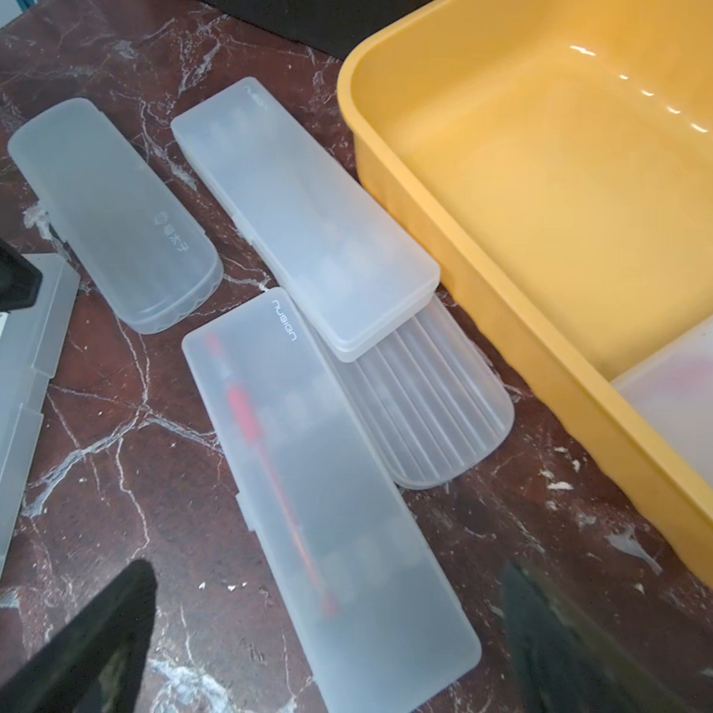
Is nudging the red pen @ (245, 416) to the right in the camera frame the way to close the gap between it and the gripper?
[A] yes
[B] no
A

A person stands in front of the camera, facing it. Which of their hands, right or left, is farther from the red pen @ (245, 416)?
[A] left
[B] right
A

